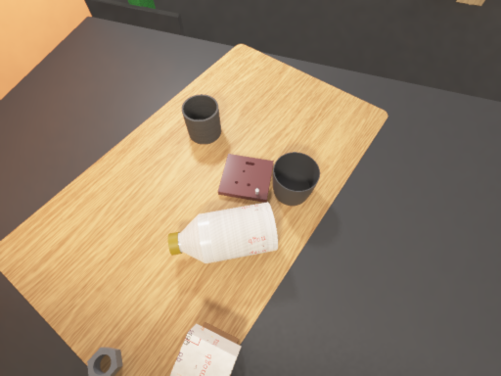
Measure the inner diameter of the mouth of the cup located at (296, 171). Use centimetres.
6.6
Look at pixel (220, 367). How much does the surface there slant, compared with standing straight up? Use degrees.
70
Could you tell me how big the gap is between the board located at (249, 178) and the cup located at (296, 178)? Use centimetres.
0.5
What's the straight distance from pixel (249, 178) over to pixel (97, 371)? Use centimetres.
31.9
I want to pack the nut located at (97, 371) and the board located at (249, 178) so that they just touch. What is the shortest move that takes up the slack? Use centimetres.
24.4
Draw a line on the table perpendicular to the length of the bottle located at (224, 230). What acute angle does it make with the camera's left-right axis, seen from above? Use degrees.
78
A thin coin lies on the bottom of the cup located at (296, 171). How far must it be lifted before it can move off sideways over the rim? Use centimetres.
5.0
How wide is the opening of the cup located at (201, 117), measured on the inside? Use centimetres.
5.6
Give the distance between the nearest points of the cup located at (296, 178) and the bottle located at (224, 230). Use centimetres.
2.7
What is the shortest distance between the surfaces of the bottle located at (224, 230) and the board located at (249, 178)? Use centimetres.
2.4
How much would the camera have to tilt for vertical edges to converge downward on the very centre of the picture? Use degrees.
28
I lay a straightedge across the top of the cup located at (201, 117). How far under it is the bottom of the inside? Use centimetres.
5.2
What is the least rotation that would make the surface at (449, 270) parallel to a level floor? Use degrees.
0
